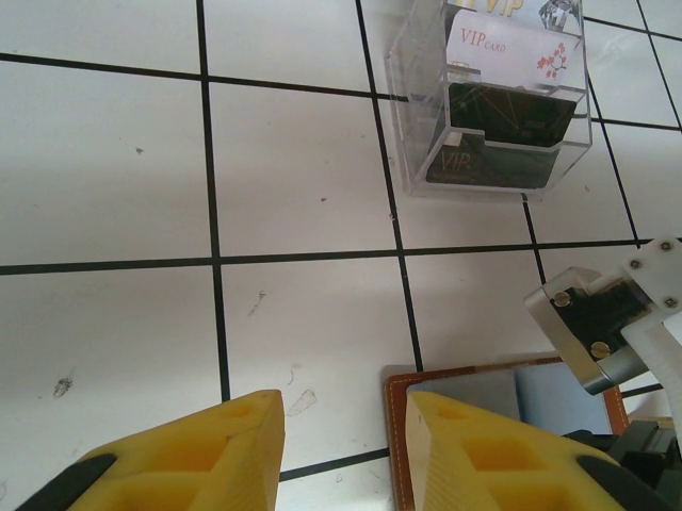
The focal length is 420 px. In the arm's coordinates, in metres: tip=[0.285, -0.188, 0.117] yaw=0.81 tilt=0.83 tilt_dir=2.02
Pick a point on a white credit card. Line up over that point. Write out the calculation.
White credit card: pixel (513, 53)
Going straight down, the gripper lands at: (255, 399)
Error right in the picture ≈ 0.124 m
Error up in the picture ≈ 0.187 m
Picture right, in the arm's axes = (cos(yaw), sin(yaw)) = (cos(0.81), sin(0.81)) = (0.689, 0.724)
Picture up, in the arm's axes = (-sin(yaw), cos(yaw)) = (-0.724, 0.689)
Move = error right · picture right + error up · picture up = 0.124 · (0.689, 0.724) + 0.187 · (-0.724, 0.689) = (-0.050, 0.219) m
Goal = tip + move = (0.285, -0.188) + (-0.050, 0.219) = (0.235, 0.031) m
Length of the move = √((-0.050)² + 0.219²) = 0.225 m
Lined up before moving (within 0.02 m)? 0.225 ≥ 0.02, so no
